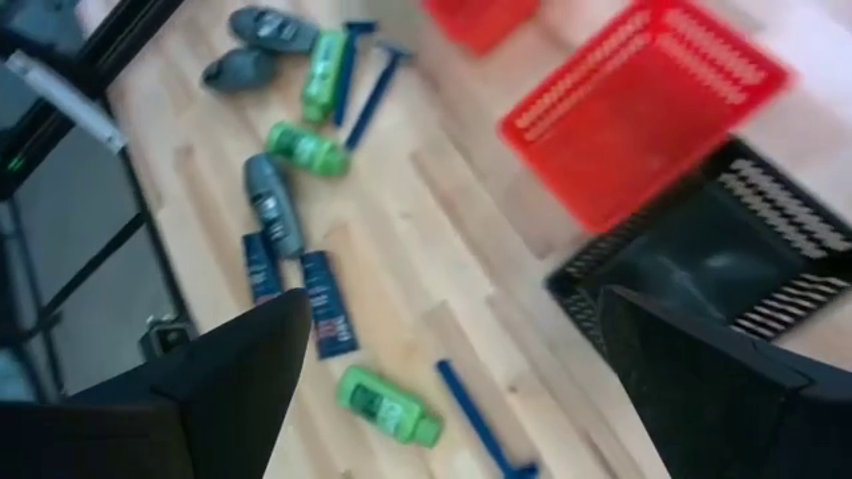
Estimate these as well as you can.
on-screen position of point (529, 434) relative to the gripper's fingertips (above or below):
below
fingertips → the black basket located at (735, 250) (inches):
11
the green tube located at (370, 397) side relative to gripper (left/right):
left
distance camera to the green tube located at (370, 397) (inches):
15
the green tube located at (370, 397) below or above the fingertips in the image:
below
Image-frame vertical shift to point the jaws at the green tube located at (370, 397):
down
